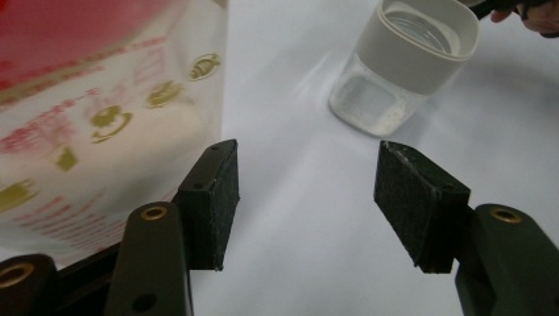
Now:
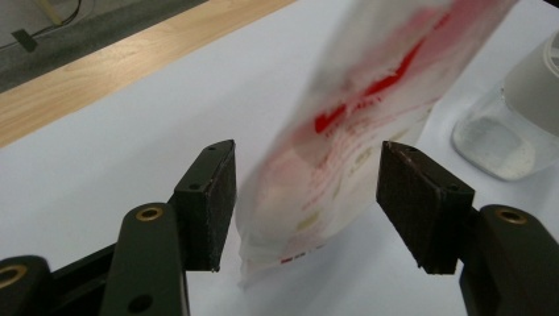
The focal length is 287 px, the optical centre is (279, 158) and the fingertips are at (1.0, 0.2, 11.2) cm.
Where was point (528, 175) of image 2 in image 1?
[395, 129]
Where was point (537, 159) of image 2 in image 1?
[404, 114]
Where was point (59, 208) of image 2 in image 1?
out of view
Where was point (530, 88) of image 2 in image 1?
[375, 46]
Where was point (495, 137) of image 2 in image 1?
[370, 97]
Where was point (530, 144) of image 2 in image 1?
[401, 100]
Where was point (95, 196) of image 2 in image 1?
out of view
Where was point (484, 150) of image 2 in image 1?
[359, 110]
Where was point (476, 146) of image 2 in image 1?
[352, 107]
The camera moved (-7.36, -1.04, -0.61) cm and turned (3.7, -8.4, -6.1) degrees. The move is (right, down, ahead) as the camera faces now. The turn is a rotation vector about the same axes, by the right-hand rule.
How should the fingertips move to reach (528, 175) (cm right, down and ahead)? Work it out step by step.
In image 1: (395, 129)
Lens distortion: small
Corrected for the turn = (395, 129) rotated by (-3.7, 8.4, 6.1) degrees = (449, 162)
Parallax in x = 449 - 528 = -79 px
Pixels from centre = 449 - 279 = 170 px
Depth = (focal length * move right - pixels from centre * move ahead) / parallax = (287 * (-7.36) - 170 * (-0.61)) / (-79) = (-2112.32 - (-103.7)) / (-79) = -2008.62 / (-79) = 25.4 cm
Right of the camera ~ 22.2 cm
Down from the camera ~ 1.6 cm
From the fingertips = (right, down, depth) - fingertips = (22.2, 1.6, 25.4) - (1.0, 0.2, 11.2) = (21.2, 1.4, 14.2) cm
Between the fingers? no
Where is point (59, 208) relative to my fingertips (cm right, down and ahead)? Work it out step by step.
In image 1: out of view, so can't triangulate
Estimated depth ~ 20.7 cm
Right of the camera ~ -16.0 cm
Down from the camera ~ 3.7 cm
From the fingertips = (right, down, depth) - fingertips = (-16.0, 3.7, 20.7) - (1.0, 0.2, 11.2) = (-17.0, 3.5, 9.5) cm
Between the fingers? no
